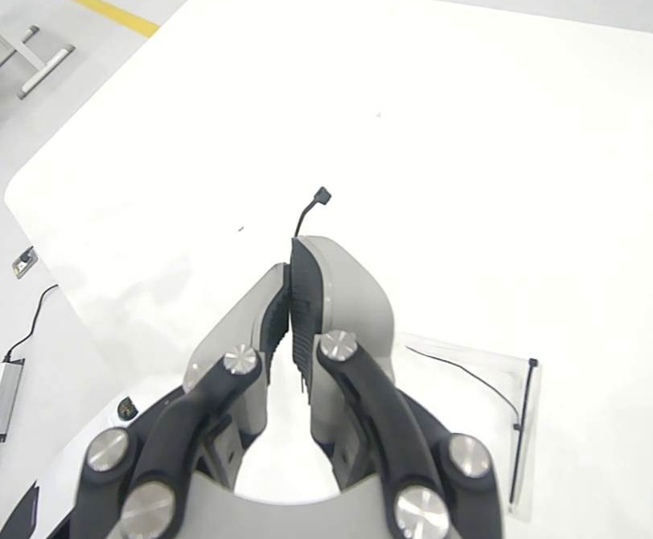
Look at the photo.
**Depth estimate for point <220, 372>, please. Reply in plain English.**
Roughly 8.0 cm.

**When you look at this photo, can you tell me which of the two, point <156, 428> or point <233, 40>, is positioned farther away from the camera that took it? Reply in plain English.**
Point <233, 40> is the farther one.

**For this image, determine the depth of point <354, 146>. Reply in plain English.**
Around 40.8 cm.

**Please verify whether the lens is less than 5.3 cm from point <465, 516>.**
nope

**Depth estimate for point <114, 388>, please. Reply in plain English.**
Approximately 112.6 cm.

